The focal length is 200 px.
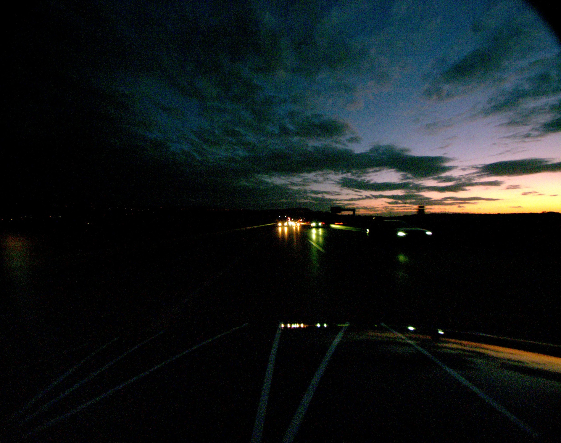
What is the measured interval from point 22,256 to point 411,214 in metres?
58.5

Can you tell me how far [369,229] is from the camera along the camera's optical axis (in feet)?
48.6

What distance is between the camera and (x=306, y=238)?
18.6m

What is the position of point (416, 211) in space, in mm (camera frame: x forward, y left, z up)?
(44295, -30255, 2827)

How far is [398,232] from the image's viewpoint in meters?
13.2

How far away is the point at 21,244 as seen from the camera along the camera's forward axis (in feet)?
67.7

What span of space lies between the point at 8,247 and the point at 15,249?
2.48ft

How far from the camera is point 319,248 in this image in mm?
11756

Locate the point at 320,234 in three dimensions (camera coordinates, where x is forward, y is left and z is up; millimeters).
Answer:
(23164, -4619, -1245)

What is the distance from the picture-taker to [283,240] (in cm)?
1686

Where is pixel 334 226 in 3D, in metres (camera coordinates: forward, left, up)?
(38.84, -10.53, -0.60)

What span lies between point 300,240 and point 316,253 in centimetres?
655

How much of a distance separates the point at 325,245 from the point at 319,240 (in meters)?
3.10

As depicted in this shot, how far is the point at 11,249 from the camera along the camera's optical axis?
19.3 meters

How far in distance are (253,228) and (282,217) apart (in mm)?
26048

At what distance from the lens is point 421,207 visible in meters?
43.9

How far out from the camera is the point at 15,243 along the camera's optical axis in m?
21.0
